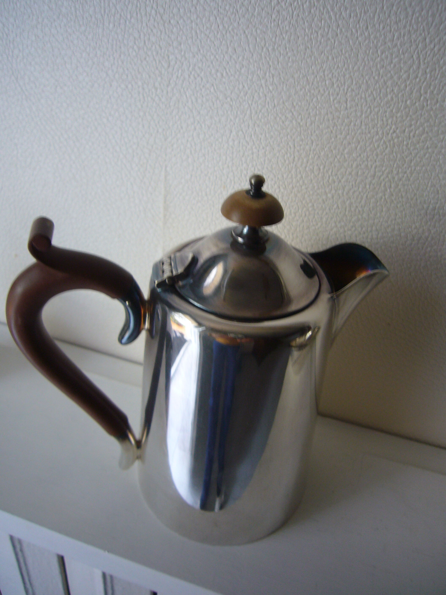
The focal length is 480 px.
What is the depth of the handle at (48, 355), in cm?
23.8
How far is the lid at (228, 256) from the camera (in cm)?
20.2
